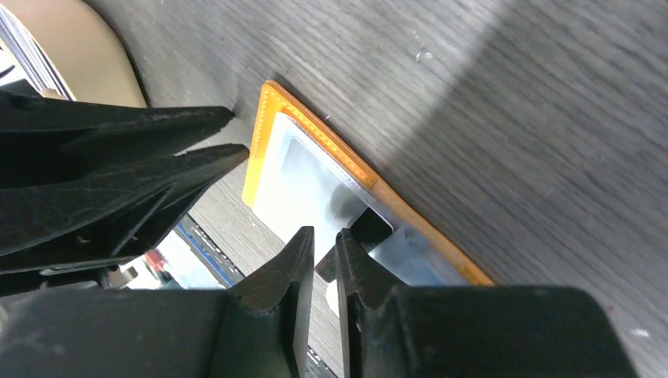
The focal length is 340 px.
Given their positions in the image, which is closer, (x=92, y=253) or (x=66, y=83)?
(x=92, y=253)

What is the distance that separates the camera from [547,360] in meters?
0.030

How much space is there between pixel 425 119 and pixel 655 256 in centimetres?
6.3

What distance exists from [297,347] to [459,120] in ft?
0.244

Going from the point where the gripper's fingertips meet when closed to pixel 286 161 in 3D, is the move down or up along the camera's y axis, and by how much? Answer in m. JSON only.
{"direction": "up", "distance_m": 0.032}

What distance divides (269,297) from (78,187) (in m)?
0.096

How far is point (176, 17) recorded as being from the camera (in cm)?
16.0

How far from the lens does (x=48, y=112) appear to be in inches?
4.98

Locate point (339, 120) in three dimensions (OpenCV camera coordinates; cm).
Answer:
(0.3, -2.7, 12.3)

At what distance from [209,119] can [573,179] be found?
147 mm

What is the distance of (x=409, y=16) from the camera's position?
8.5 centimetres

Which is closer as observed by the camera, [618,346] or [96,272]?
[618,346]

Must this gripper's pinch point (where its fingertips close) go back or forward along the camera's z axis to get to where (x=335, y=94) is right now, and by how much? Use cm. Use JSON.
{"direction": "back", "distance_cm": 3.2}

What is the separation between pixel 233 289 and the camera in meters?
0.081

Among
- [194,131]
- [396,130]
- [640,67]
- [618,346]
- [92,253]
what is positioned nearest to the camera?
[618,346]

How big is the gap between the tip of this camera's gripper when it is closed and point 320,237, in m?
0.020

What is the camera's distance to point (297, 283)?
8.7cm

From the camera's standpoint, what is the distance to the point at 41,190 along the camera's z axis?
4.53 inches

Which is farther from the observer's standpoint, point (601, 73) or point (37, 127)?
point (37, 127)

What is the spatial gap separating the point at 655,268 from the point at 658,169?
0.026m

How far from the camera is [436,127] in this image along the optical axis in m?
0.098

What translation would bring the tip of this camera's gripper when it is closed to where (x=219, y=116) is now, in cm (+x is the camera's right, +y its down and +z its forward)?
(-5.2, -5.6, 1.8)

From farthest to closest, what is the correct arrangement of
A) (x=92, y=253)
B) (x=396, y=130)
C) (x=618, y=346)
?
(x=92, y=253)
(x=396, y=130)
(x=618, y=346)

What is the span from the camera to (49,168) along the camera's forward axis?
141mm

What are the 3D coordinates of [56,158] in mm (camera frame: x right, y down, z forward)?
(-112, -14, 138)

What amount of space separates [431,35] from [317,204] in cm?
9.0

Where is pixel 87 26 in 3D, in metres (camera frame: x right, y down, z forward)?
(-0.149, -0.102, 0.206)
